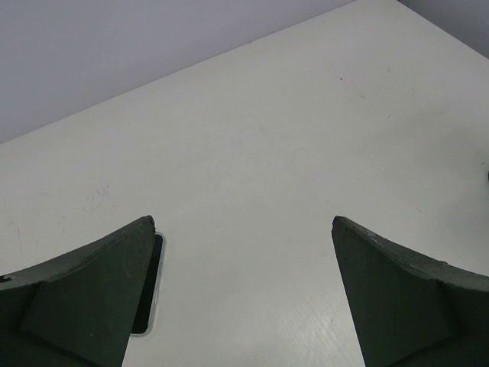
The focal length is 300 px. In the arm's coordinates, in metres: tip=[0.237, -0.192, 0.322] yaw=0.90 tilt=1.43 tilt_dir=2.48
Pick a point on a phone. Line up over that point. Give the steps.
Phone: pixel (150, 288)
Going straight down, the gripper lands at: (266, 316)
Gap right in the picture: about -0.171 m
Gap up in the picture: about 0.040 m
Picture right, in the arm's axes = (cos(yaw), sin(yaw)) = (cos(0.90), sin(0.90)) = (0.622, 0.783)
Picture up, in the arm's axes = (-sin(yaw), cos(yaw)) = (-0.783, 0.622)
Move = gap right * picture right + gap up * picture up = -0.171 * (0.622, 0.783) + 0.040 * (-0.783, 0.622) = (-0.138, -0.109) m
Target = tip + move = (0.237, -0.192) + (-0.138, -0.109) = (0.099, -0.301) m
Distance to move = sqrt((-0.138)^2 + (-0.109)^2) = 0.176 m
Lined up before moving (within 0.02 m)? 0.176 >= 0.02, so no
